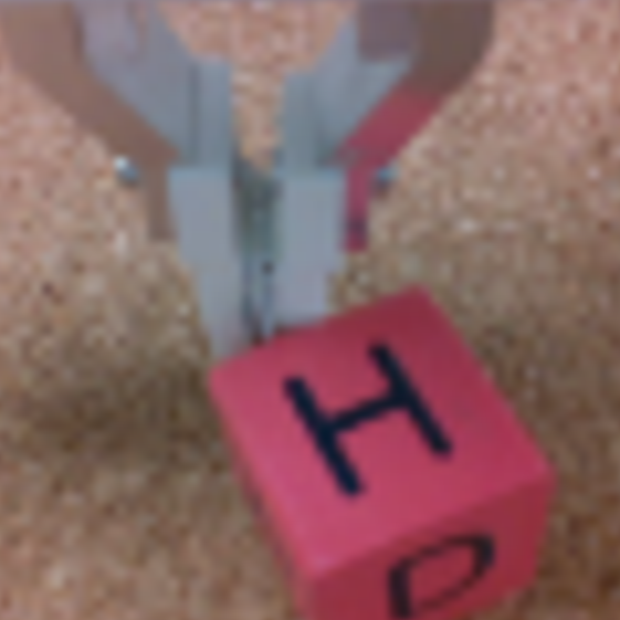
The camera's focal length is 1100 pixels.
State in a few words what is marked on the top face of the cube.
A black letter H
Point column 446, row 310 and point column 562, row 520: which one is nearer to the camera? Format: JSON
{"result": "point column 562, row 520"}
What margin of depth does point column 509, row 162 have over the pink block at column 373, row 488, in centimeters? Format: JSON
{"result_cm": 8.3}
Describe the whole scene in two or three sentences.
A pinkish-red cube with black letters on its faces sits on a speckled, cork-like brown surface. Two grey gripper fingers reach in from the top of the image, with their tips close to the cube. The picture is slightly blurry.
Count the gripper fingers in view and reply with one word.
Two
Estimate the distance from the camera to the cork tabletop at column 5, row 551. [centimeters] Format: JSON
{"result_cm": 17.2}
